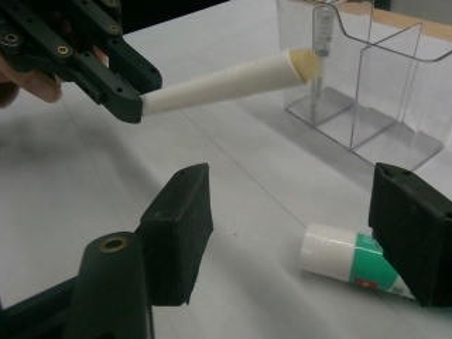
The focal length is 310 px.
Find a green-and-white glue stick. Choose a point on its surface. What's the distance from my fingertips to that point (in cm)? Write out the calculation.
Where the fingertips would meet: at (287, 192), depth ≈ 11.2 cm
Green-and-white glue stick: at (342, 252), depth ≈ 14.9 cm
Ahead = object depth - fingertip depth = 14.9 - 11.2 = 3.7 cm
Right of the fingertips ≈ 3.0 cm
Down from the fingertips ≈ 3.2 cm
Total distance = sqrt(ahead^2 + right^2 + down^2) = sqrt(3.7^2 + 3.0^2 + 3.2^2) = 5.7 cm
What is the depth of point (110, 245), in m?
0.068
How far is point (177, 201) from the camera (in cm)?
7.7
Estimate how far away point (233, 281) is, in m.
0.168
